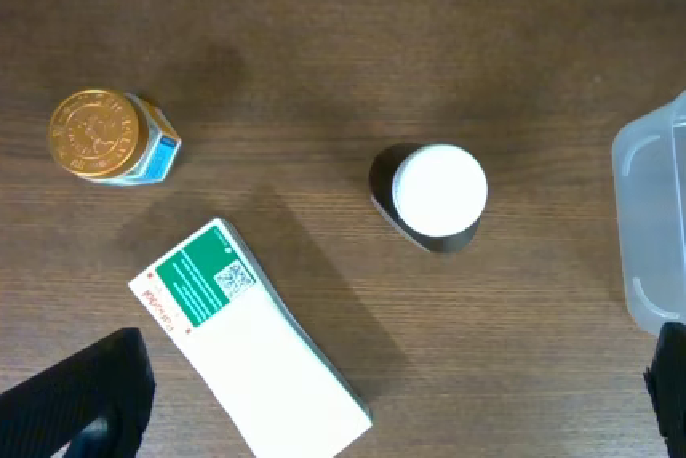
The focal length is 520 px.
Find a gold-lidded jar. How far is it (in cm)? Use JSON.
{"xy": [96, 122], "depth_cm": 22.0}
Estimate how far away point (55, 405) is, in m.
0.070
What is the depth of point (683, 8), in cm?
29.8
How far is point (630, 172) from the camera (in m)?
0.285
